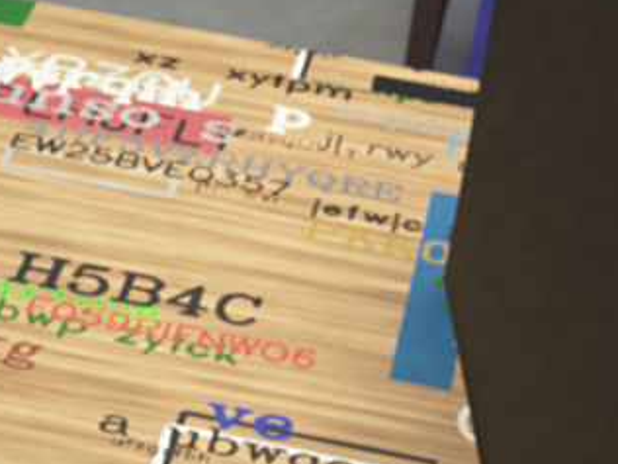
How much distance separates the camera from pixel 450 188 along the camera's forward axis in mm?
901

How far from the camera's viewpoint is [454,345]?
0.813 meters

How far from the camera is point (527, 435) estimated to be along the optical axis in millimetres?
692

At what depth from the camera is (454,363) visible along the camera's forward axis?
80.4 cm

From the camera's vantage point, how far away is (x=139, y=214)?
0.859 metres

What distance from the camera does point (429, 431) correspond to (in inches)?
30.29
